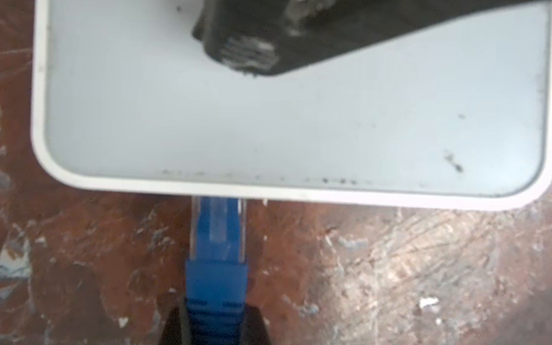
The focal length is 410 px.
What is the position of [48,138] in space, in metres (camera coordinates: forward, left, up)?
(0.080, 0.047, 0.006)

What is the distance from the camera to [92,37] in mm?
76

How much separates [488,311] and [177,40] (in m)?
0.103

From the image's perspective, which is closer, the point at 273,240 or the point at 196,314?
the point at 196,314

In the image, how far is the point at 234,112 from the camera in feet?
0.273

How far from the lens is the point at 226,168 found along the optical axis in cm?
8.5

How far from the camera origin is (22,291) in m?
0.110

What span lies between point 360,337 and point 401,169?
0.052 m

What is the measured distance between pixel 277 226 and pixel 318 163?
0.031m

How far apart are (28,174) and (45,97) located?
0.035m

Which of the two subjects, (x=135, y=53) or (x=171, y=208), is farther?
(x=171, y=208)

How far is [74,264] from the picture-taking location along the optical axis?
110 mm

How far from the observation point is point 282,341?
120mm

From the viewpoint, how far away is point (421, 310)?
122 millimetres

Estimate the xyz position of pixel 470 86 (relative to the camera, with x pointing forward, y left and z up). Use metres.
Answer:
(0.088, -0.038, 0.017)

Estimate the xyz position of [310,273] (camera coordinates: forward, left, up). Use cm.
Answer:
(11.7, -0.8, -2.4)

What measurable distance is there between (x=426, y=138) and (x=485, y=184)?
0.59 inches

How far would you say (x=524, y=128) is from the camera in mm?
91

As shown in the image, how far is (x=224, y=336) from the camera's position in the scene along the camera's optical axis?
9.4 centimetres
